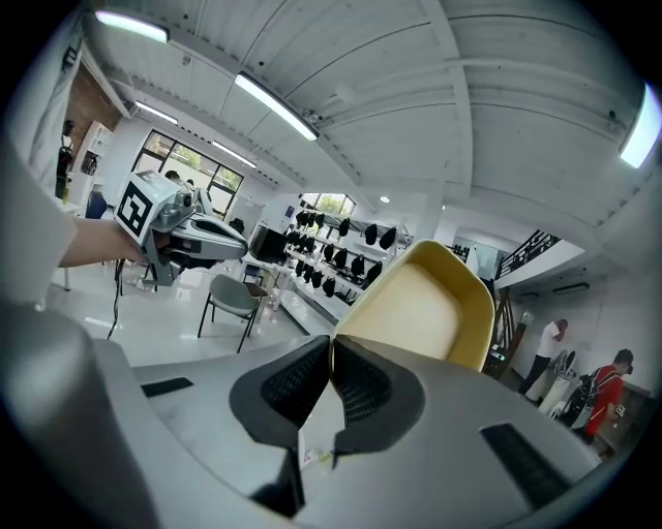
The vector from the surface at (294, 314) to the surface at (302, 258) has a length of 3 ft.
The image puts the surface at (294, 314) at a depth of 8 ft.
The depth offset of the surface at (302, 258) relative to the surface at (283, 336) is 2 ft.
Of the two, the surface at (220, 253) and the surface at (267, 259), the farther is the surface at (267, 259).
The surface at (327, 299) is at a depth of 7 ft.
